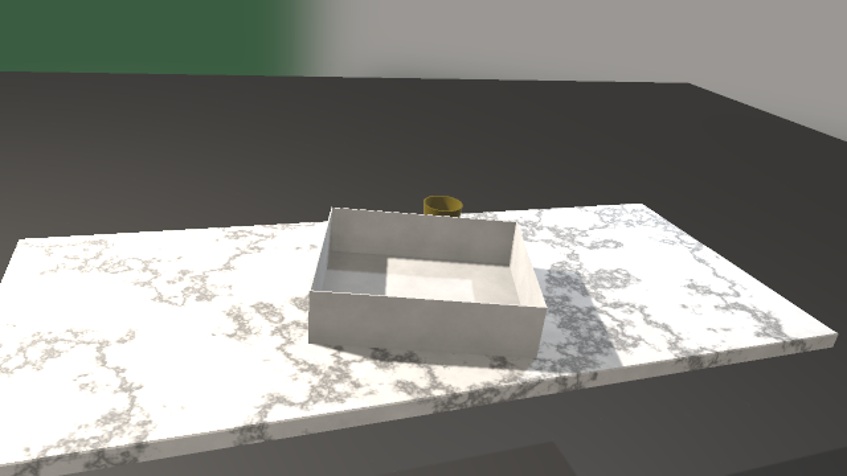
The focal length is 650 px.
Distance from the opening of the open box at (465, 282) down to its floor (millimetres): 86
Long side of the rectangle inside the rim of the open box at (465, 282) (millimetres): 328
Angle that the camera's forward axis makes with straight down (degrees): 64
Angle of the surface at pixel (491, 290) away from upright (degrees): 90
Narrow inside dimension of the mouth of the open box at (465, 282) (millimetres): 283
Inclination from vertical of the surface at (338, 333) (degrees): 0
